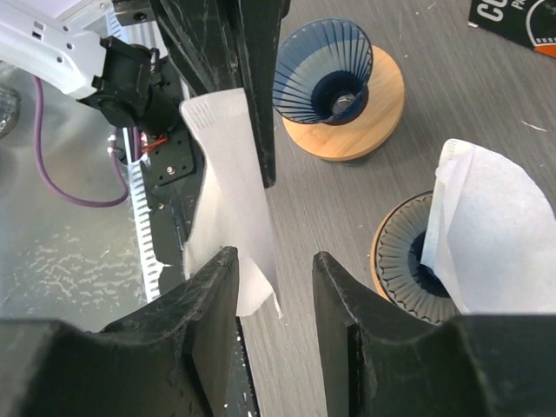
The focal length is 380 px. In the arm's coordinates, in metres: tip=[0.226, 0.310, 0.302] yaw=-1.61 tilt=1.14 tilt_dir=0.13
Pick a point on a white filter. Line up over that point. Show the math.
White filter: at (494, 255)
Going straight down, the gripper lands at: (366, 286)
Offset right in the picture ≈ 0.102 m
Offset up in the picture ≈ 0.012 m
Picture right, in the arm's axes = (cos(yaw), sin(yaw)) = (cos(-1.61), sin(-1.61)) = (-0.039, -0.999)
Picture up, in the arm's axes = (-sin(yaw), cos(yaw)) = (0.999, -0.039)
Move = offset right · picture right + offset up · picture up = 0.102 · (-0.039, -0.999) + 0.012 · (0.999, -0.039) = (0.008, -0.102) m
Target = tip + move = (0.226, 0.310) + (0.008, -0.102) = (0.234, 0.208) m
Length of the move = √(0.008² + (-0.102)²) = 0.102 m
Lined up before moving (within 0.02 m)? 0.102 ≥ 0.02, so no
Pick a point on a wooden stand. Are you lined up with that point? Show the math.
Wooden stand: at (344, 142)
Going straight down, the gripper lands at: (366, 286)
Offset right in the picture ≈ -0.002 m
Offset up in the picture ≈ 0.129 m
Picture right, in the arm's axes = (cos(yaw), sin(yaw)) = (cos(-1.61), sin(-1.61)) = (-0.039, -0.999)
Picture up, in the arm's axes = (-sin(yaw), cos(yaw)) = (0.999, -0.039)
Move = offset right · picture right + offset up · picture up = -0.002 · (-0.039, -0.999) + 0.129 · (0.999, -0.039) = (0.129, -0.003) m
Target = tip + move = (0.226, 0.310) + (0.129, -0.003) = (0.355, 0.307) m
Length of the move = √(0.129² + (-0.003)²) = 0.129 m
Lined up (within 0.02 m)? 0.129 ≥ 0.02, so no
